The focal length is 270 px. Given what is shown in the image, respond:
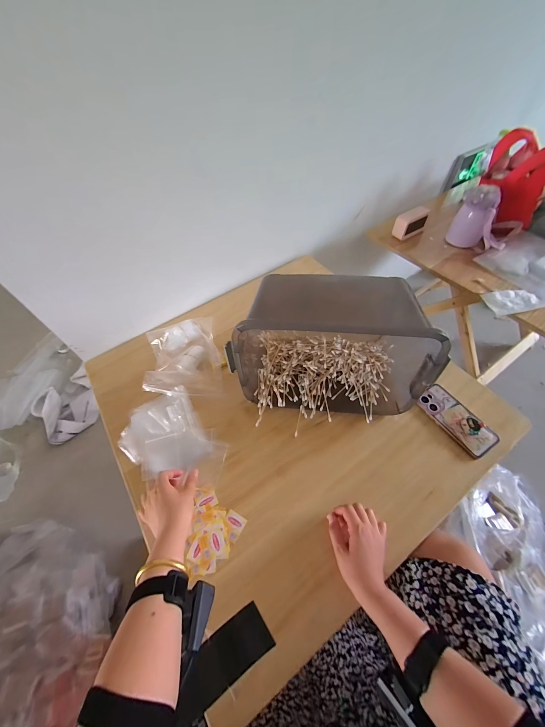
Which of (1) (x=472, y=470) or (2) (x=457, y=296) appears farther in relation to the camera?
(2) (x=457, y=296)

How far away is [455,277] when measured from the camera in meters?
0.884

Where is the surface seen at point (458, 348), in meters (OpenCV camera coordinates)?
(0.847, -0.068, 1.211)

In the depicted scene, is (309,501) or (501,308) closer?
(309,501)

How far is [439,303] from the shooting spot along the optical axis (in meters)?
1.220

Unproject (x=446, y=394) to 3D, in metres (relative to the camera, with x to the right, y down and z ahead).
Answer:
(0.406, 0.072, 0.620)

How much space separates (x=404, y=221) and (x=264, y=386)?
82.9cm

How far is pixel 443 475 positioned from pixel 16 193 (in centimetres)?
103.4

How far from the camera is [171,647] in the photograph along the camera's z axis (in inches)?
10.92

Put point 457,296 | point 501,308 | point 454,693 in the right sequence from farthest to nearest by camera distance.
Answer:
point 457,296, point 501,308, point 454,693

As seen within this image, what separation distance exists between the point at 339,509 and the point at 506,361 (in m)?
1.269

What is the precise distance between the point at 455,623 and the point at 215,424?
0.502 meters

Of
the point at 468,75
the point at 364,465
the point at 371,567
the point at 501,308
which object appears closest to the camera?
the point at 371,567

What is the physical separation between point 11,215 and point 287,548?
0.837m

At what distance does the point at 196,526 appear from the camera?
49.7 centimetres

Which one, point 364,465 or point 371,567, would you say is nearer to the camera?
point 371,567

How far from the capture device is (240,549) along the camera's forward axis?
0.477 m

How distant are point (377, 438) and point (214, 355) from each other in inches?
17.47

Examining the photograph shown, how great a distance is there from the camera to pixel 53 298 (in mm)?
631

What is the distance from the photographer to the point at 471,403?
0.619 meters

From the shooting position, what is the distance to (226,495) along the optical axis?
1.727 feet

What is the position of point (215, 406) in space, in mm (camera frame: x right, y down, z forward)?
(-132, 100, 620)

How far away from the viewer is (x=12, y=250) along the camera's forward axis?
540 mm
